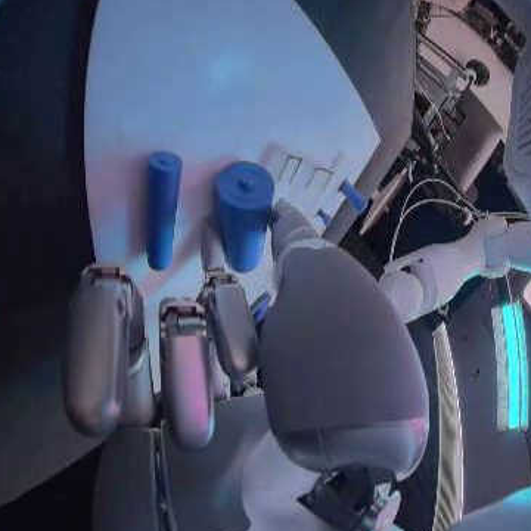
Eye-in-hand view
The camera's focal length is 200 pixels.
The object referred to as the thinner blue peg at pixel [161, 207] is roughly 5 centimetres long.
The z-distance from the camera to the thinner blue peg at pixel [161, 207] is 8 centimetres.
